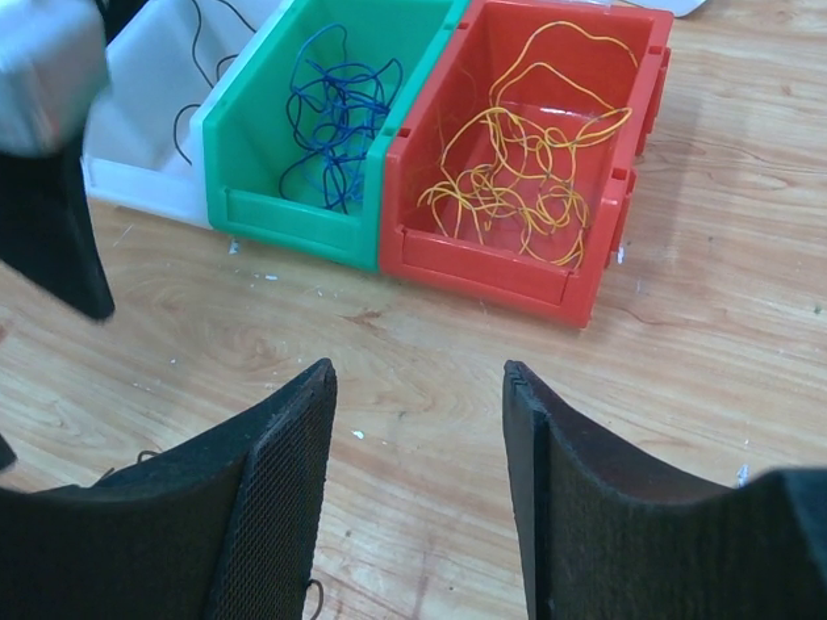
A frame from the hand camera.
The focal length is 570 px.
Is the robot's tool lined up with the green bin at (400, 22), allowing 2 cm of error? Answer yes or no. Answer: No.
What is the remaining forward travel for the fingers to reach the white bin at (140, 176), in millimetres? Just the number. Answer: 222
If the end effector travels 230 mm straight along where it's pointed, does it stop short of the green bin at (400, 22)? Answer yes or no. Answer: Yes.
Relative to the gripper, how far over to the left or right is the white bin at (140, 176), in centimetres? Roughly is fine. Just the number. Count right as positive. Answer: -20
